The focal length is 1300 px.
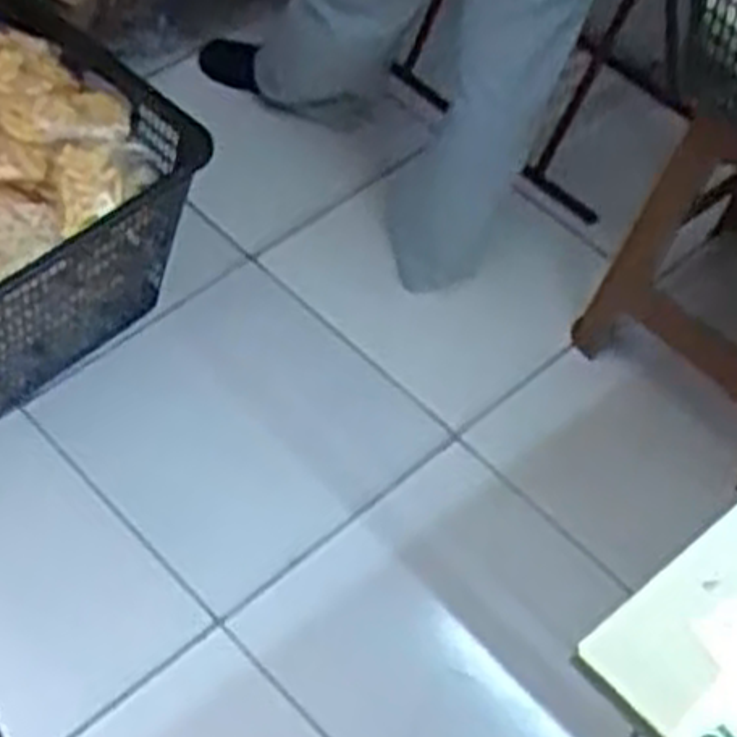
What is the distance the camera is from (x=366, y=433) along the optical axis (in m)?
1.807

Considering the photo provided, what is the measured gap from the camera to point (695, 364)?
1766 millimetres

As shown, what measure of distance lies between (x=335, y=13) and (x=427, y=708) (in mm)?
874

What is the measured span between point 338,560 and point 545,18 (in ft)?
2.342

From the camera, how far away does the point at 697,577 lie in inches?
30.07

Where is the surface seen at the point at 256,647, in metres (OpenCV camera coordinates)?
(-0.131, 0.321, 1.501)

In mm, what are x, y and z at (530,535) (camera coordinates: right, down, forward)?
(195, 203, 1608)

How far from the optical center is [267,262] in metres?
1.838

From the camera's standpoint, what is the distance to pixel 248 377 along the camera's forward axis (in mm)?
1850

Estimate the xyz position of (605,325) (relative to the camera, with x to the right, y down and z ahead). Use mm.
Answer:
(318, -59, 1793)

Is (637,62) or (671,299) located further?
(637,62)

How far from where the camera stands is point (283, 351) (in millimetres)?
1838

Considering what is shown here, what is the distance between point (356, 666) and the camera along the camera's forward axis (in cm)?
150.1

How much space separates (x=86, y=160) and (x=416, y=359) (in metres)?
0.551

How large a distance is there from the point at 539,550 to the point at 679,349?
0.364 m

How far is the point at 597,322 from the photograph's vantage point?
179.0 cm

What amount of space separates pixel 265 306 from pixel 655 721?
3.917ft

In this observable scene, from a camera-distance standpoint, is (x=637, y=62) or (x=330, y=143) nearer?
(x=330, y=143)

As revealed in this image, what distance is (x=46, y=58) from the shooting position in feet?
5.102

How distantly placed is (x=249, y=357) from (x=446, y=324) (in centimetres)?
28.3
